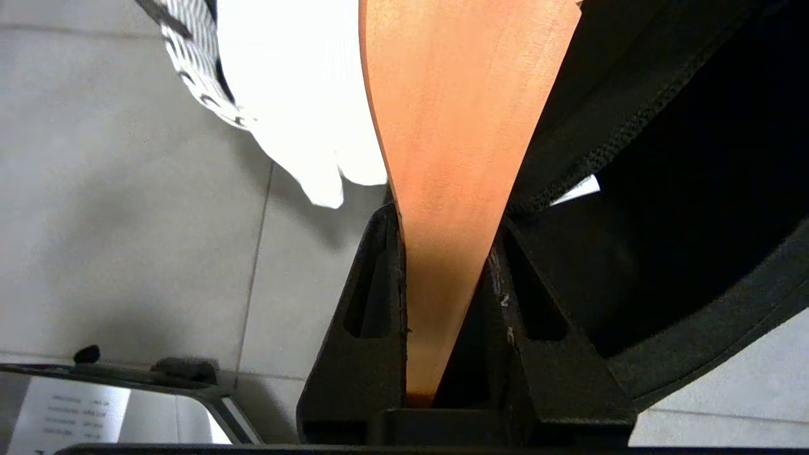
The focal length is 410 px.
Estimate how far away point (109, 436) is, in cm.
38.2
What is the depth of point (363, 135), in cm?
35.9
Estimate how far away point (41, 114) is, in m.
0.72
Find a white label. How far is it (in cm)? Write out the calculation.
Position in the image: (71, 411)
Edges: (18, 414), (120, 428)
Apparent size = sqrt((120 - 18)^2 + (428 - 414)^2) = 103 px
Real size ≈ 9.4 cm
Distance from the camera = focal length * real size / apparent size = 410 * 9.4 / 103 = 37.4 cm
